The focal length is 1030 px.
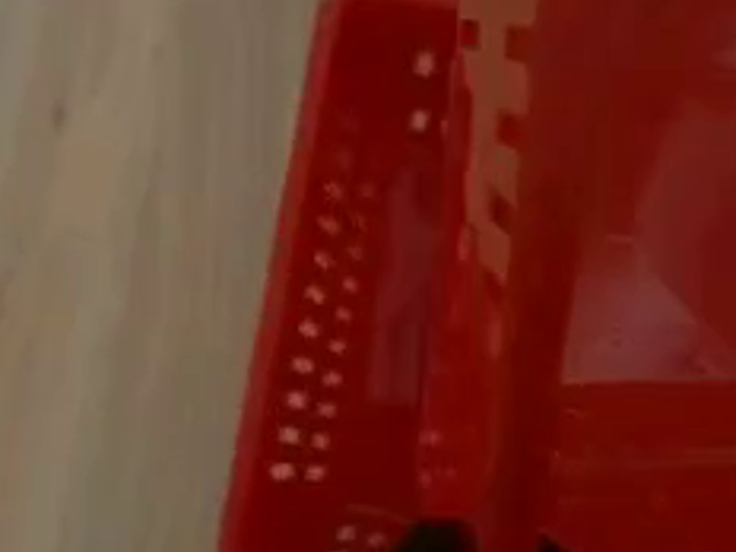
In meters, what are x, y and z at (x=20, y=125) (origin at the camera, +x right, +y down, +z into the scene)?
(-0.134, -0.057, 0.409)

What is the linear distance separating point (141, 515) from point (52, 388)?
0.059 meters

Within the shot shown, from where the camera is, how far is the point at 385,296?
218 mm

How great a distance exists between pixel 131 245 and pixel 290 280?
20.6cm

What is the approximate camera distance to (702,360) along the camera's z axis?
19.3cm

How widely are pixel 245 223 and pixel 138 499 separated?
0.370 feet

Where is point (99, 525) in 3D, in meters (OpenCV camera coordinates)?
(-0.101, 0.094, 0.382)

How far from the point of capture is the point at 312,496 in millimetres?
207

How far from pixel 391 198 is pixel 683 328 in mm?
64

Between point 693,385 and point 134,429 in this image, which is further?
point 134,429

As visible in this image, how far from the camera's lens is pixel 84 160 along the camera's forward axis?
1.332ft

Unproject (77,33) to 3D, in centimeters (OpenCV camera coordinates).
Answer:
(-11.3, -9.3, 41.5)

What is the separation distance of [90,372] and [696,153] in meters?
0.269

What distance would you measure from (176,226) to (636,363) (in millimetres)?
246

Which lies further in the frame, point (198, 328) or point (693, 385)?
point (198, 328)

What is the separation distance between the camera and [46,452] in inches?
15.23

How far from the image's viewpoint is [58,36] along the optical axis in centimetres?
41.5

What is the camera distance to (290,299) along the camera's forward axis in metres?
0.209

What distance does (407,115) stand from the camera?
211mm

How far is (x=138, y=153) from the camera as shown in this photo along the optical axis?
1.332 feet
